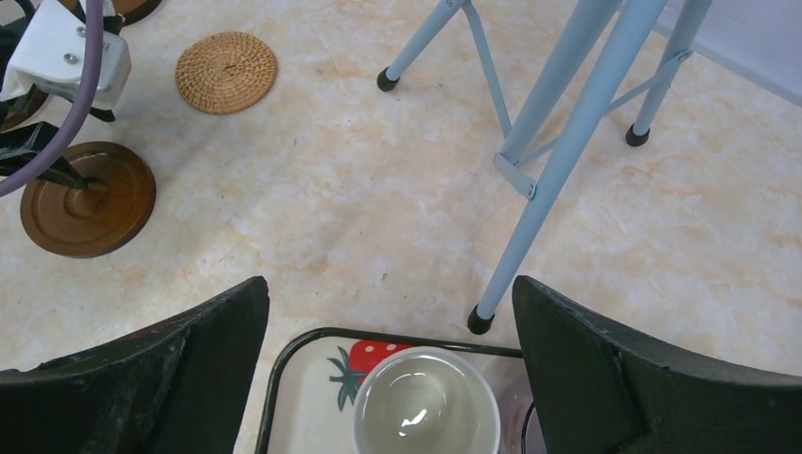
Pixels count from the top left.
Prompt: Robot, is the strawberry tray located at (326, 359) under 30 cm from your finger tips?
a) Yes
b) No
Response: a

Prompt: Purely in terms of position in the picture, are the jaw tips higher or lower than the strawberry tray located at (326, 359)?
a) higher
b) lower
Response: a

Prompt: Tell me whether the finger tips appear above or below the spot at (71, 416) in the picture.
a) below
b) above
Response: b

